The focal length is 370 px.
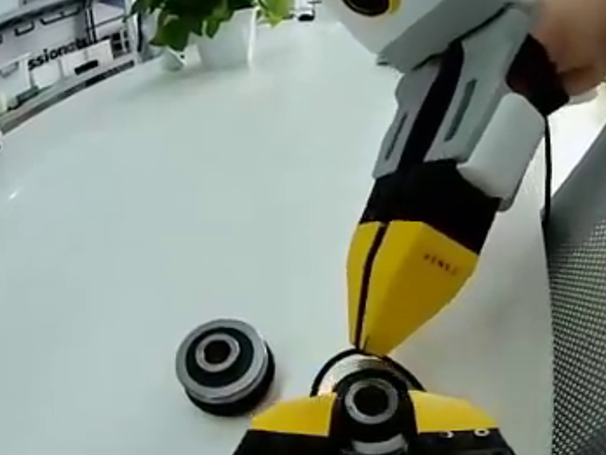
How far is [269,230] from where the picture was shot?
0.247 m

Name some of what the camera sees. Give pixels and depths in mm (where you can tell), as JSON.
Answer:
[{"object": "wheel", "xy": [370, 400], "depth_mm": 124}, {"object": "thin black ring", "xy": [328, 365]}]

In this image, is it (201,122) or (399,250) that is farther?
(201,122)

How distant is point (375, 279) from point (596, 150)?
0.647 feet

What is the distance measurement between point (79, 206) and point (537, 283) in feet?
1.279

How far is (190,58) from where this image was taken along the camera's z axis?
0.922m

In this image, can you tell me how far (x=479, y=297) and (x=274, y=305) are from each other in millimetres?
109

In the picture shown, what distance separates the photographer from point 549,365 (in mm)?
133

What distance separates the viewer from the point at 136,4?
639 millimetres

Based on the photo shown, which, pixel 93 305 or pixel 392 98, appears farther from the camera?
pixel 392 98

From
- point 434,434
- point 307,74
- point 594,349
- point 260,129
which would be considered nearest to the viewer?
point 434,434

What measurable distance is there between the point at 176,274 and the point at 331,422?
157 mm

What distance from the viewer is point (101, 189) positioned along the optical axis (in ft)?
1.122

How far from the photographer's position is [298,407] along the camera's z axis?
0.102 metres

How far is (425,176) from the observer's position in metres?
0.117

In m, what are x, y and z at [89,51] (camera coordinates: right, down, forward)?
(-1.557, -1.172, 2.040)

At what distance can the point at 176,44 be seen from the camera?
0.716m

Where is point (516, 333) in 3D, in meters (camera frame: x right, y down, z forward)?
(0.102, 0.053, 0.152)
